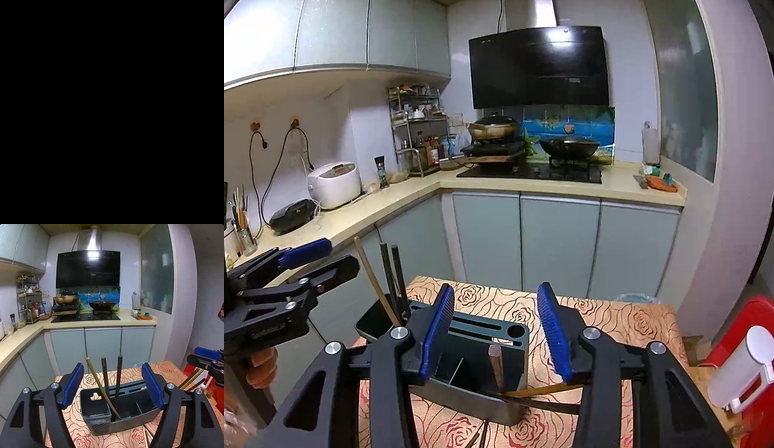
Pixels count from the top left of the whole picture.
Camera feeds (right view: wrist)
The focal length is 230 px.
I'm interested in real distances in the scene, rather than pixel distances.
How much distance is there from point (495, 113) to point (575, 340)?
1.573 metres

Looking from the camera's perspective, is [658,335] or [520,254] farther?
[520,254]

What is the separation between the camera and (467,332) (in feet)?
0.756

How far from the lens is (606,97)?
41.75 inches

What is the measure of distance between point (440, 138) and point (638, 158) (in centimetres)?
134.3

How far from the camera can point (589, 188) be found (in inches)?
35.65

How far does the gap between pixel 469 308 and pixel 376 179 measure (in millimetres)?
1058

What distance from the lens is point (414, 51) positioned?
3.467 feet

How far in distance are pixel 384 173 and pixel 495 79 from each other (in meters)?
0.872

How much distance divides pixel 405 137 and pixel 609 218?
1262 millimetres

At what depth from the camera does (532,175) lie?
110.6 cm

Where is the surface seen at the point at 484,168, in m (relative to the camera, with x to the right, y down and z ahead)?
(-0.084, -0.332, 1.335)

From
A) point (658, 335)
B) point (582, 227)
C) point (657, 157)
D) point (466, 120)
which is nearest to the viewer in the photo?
point (658, 335)

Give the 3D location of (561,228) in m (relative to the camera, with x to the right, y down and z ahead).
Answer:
(0.283, 0.016, 1.025)

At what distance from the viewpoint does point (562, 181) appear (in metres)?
0.997

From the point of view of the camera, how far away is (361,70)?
31.17 inches

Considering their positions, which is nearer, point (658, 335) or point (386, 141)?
point (658, 335)

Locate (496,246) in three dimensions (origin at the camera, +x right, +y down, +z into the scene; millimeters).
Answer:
(-11, 116, 1209)

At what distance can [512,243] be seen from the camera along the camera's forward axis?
116.4 cm

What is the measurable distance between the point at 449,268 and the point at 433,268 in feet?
0.544

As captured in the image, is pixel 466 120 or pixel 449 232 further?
pixel 466 120

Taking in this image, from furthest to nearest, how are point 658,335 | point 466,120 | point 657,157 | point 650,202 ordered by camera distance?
point 466,120 > point 657,157 > point 650,202 > point 658,335

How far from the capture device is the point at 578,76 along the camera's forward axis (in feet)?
3.499
